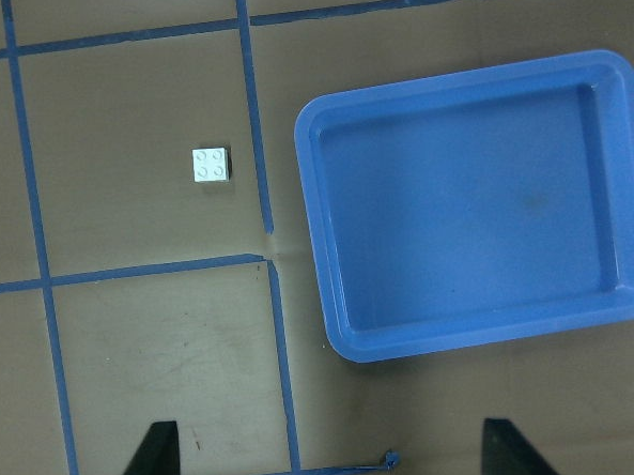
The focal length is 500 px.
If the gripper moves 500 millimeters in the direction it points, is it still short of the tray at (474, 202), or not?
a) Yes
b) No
b

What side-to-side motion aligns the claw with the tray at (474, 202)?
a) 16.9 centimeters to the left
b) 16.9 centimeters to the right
b

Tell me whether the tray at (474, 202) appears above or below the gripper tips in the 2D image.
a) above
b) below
a

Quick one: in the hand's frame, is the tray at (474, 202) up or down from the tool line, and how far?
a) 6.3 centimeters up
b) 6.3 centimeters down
a

